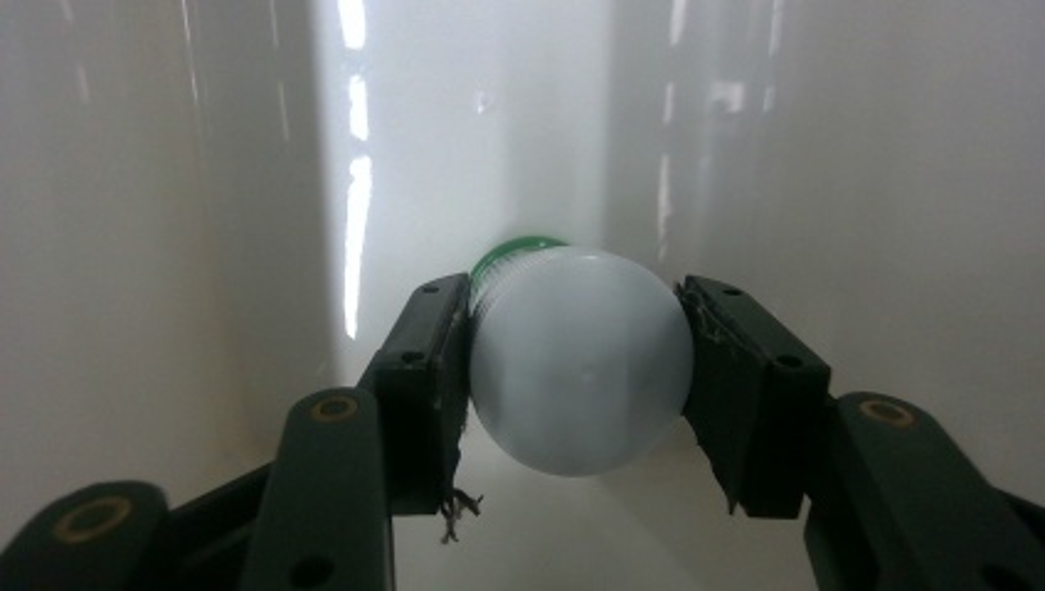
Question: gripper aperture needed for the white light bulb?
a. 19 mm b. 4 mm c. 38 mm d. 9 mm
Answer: c

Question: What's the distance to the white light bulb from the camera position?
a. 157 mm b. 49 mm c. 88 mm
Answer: c

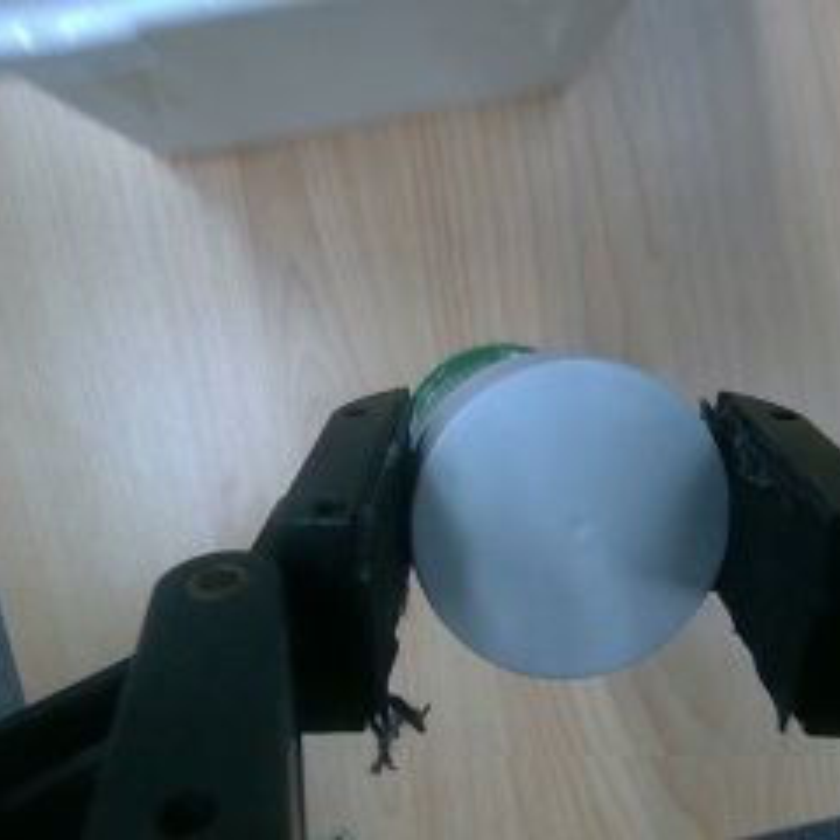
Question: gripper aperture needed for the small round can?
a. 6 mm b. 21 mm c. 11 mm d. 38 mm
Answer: d

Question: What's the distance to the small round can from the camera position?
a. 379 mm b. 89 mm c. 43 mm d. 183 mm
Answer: b

